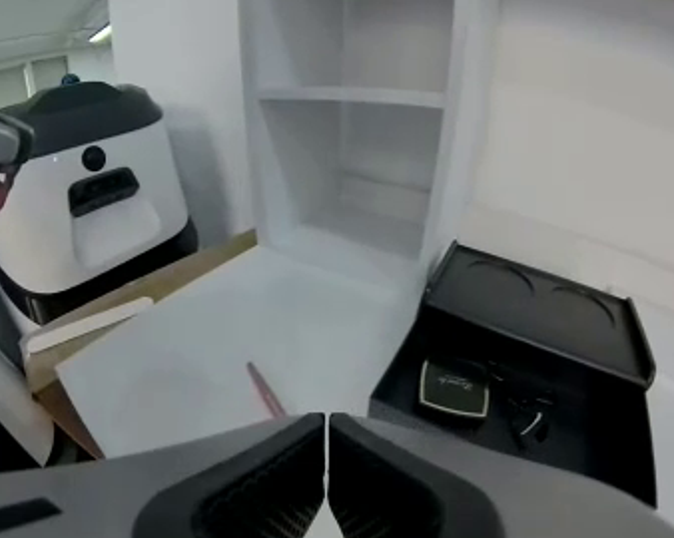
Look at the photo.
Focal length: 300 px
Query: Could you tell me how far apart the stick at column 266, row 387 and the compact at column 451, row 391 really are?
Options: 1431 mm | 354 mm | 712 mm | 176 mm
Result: 176 mm
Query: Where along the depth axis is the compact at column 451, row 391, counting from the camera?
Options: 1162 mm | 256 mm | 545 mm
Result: 256 mm
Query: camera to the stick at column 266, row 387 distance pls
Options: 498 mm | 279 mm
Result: 279 mm
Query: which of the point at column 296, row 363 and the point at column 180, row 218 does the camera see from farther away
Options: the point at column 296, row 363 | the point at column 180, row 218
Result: the point at column 180, row 218
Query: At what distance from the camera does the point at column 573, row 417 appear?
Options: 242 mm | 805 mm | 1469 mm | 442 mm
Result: 242 mm
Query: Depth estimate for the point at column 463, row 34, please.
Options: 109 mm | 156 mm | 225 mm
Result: 225 mm
